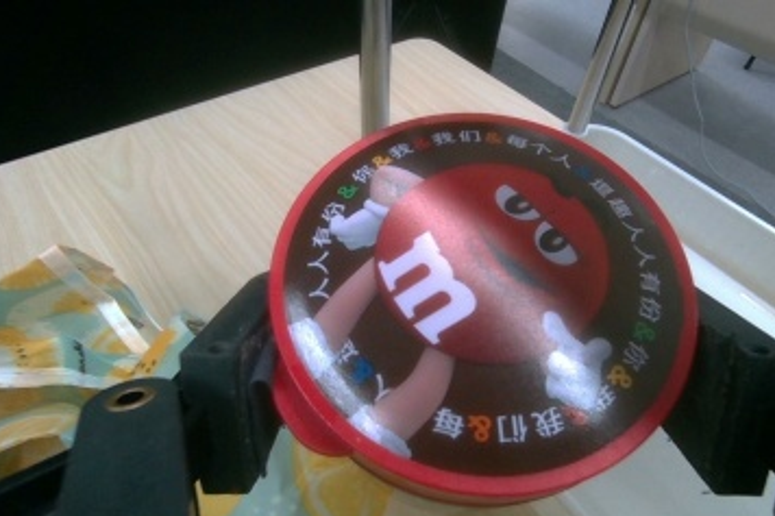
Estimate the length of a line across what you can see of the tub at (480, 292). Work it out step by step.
True span ≈ 6.6 cm
Edges: (271, 309), (695, 309)
Apparent span = 695 − 271 = 424 px
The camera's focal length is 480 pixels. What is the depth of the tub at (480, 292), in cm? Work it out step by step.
Depth = focal length × true span / apparent span = 480 × 6.6 / 424 = 7.5 cm
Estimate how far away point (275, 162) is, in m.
0.389
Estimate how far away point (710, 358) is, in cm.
7.4
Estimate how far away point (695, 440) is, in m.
0.077
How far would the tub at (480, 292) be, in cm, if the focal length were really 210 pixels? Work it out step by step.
Depth = focal length × true span / apparent span = 210 × 6.6 / 424 = 3.3 cm
